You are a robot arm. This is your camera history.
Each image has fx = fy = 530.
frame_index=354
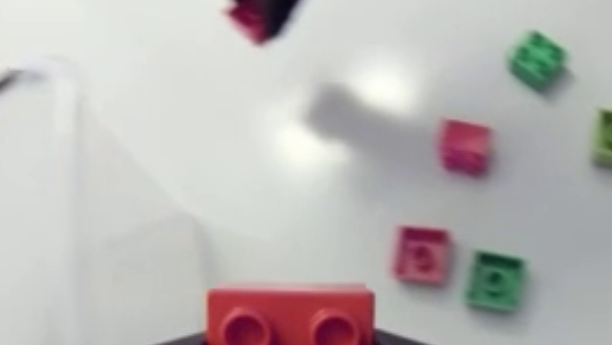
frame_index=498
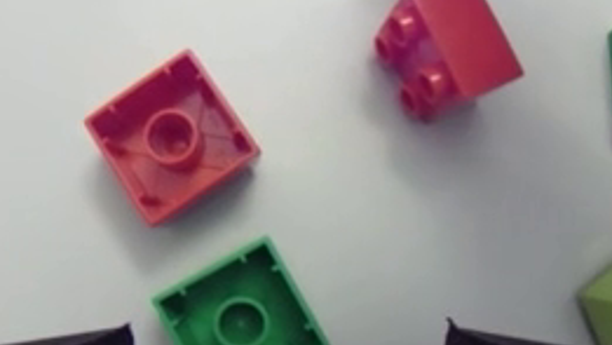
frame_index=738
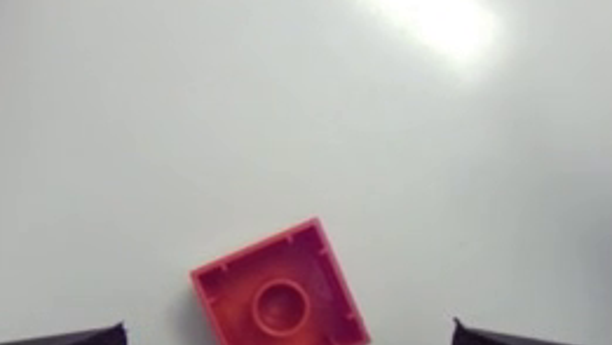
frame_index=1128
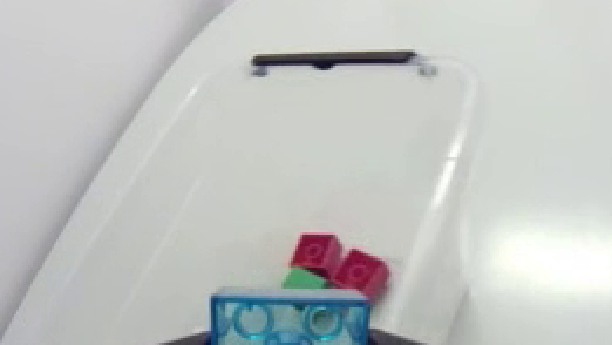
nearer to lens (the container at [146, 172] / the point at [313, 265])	The container at [146, 172].
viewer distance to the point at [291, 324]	10.3 centimeters.
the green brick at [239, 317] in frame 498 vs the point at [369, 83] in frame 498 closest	The green brick at [239, 317] in frame 498.
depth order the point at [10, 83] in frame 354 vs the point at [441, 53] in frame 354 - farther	The point at [441, 53] in frame 354.
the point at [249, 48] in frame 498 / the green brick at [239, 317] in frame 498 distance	7.5 centimeters.
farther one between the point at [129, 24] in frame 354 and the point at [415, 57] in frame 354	The point at [129, 24] in frame 354.
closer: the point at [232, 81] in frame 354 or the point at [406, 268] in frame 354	The point at [406, 268] in frame 354.
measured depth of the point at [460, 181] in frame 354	33.9 centimeters.
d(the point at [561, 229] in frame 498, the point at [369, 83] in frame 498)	7.6 centimeters.
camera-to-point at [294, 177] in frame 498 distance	14.7 centimeters.
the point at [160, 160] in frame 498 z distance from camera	12.2 centimeters.
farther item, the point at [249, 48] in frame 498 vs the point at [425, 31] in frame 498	The point at [249, 48] in frame 498.
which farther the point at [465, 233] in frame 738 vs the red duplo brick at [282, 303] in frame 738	The point at [465, 233] in frame 738.
